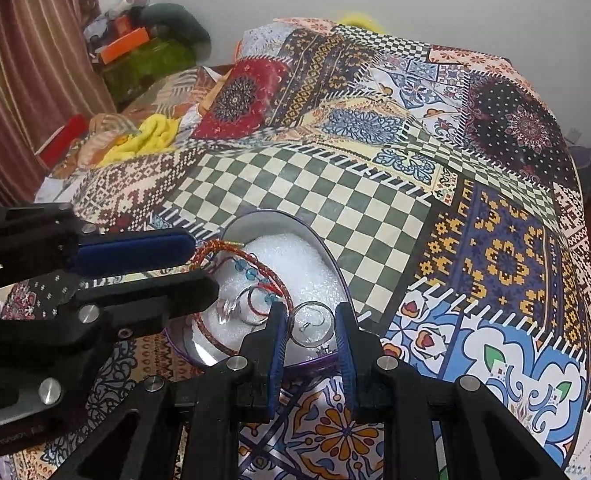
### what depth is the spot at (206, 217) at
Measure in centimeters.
21.2 centimeters

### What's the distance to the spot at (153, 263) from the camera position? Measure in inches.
4.2 inches

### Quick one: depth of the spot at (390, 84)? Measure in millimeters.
404 millimeters

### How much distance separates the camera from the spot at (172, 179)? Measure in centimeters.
24.7 centimeters

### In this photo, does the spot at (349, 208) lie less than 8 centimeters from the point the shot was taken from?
no

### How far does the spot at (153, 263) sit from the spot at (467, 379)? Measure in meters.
0.125 meters

